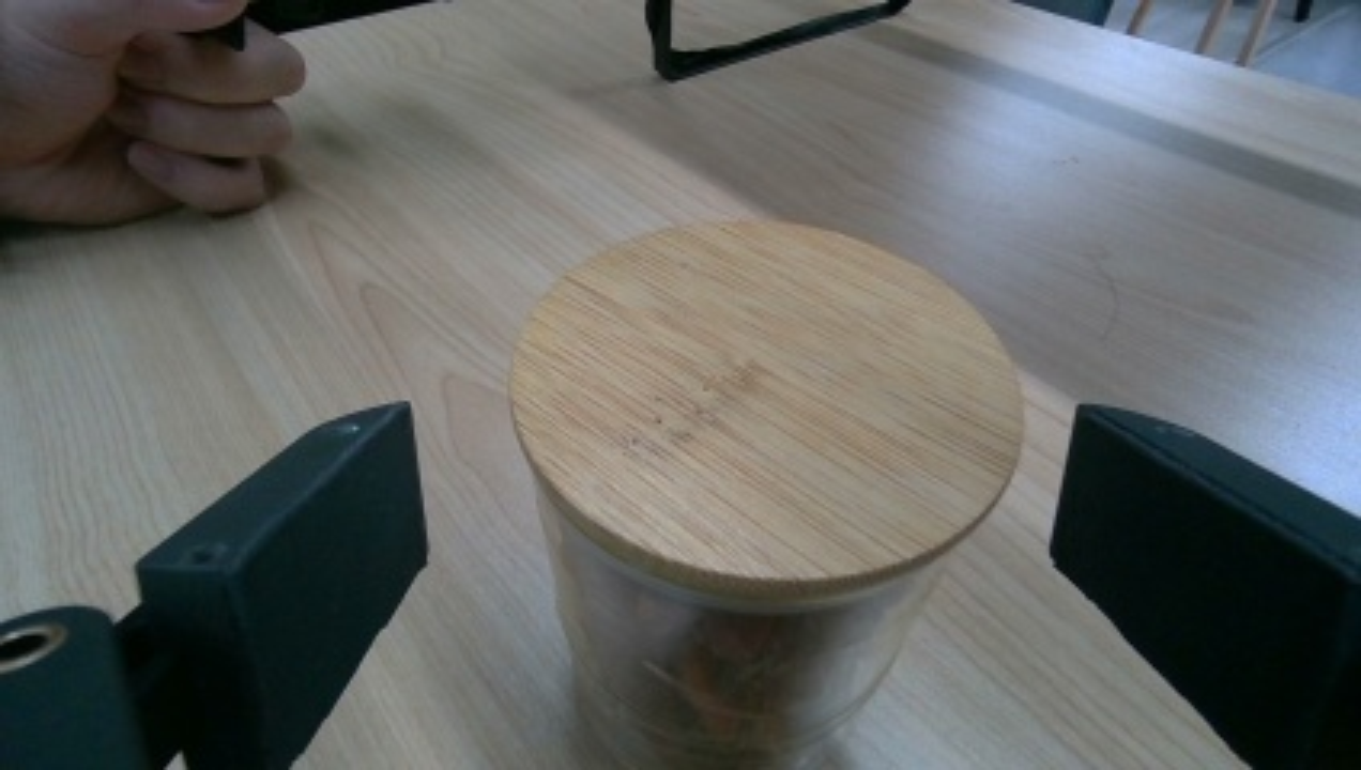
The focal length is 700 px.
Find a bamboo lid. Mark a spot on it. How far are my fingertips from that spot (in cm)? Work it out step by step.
Where the fingertips would meet: at (735, 426), depth ~ 11.2 cm
Bamboo lid: at (768, 393), depth ~ 10.5 cm
Forward = object depth - fingertip depth = 10.5 - 11.2 = -0.7 cm
Right of the fingertips ~ 0.4 cm
Down from the fingertips ~ -0.5 cm
Total distance = sqrt(forward**2 + right**2 + down**2) = sqrt((-0.7)**2 + 0.4**2 + (-0.5)**2) = 0.9 cm
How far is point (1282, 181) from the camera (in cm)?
32.3
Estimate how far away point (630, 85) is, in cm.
41.8
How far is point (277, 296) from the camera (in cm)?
26.2
